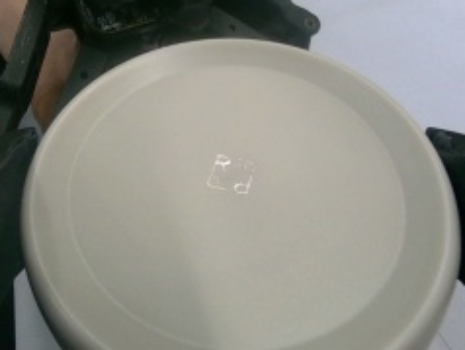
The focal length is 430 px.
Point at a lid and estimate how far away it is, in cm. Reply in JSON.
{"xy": [239, 216], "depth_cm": 7.5}
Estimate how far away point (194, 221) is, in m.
0.075
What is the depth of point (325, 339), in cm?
6.3
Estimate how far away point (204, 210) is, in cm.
7.6
